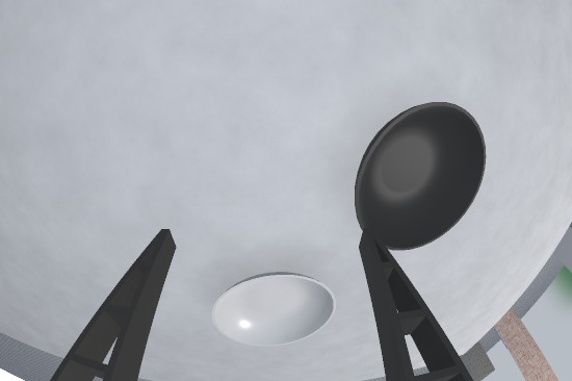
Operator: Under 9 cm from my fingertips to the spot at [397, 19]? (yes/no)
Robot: no
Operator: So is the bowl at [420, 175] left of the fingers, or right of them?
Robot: right
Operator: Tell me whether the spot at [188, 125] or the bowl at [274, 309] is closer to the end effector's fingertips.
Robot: the spot at [188, 125]
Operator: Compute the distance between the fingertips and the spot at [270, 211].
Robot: 10.0 cm
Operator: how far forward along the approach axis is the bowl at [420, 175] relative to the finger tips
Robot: 10.5 cm
